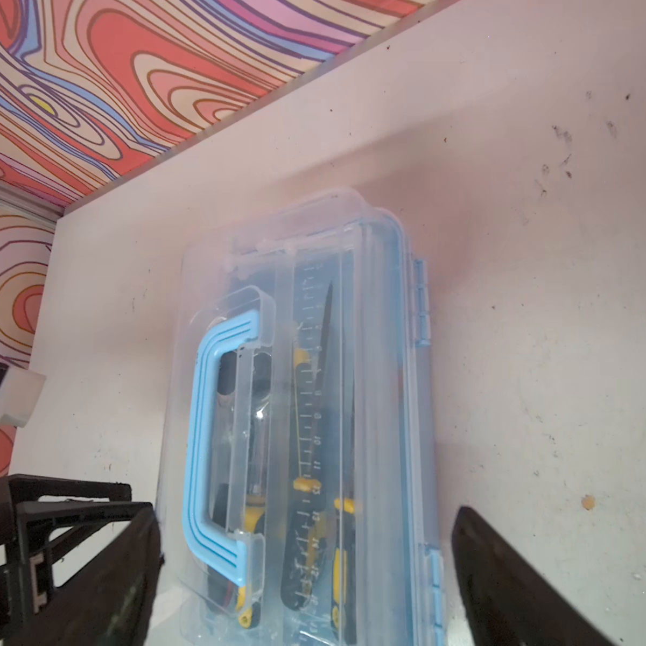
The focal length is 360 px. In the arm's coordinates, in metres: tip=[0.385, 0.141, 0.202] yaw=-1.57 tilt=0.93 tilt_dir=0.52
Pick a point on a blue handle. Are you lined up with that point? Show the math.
Blue handle: at (215, 548)
Where the gripper would land, going straight down: (450, 474)
Gap right in the picture: about -0.133 m
Gap up in the picture: about -0.040 m
Picture right, in the arm's axes = (cos(yaw), sin(yaw)) = (cos(-1.57), sin(-1.57)) = (0.001, -1.000)
Picture up, in the arm's axes = (-sin(yaw), cos(yaw)) = (1.000, 0.001)
Move = gap right * picture right + gap up * picture up = -0.133 * (0.001, -1.000) + (-0.040) * (1.000, 0.001) = (-0.040, 0.133) m
Target = tip + move = (0.385, 0.141) + (-0.040, 0.133) = (0.345, 0.274) m
Distance to move = sqrt((-0.040)^2 + 0.133^2) = 0.139 m
Lined up (within 0.02 m)? 0.139 >= 0.02, so no
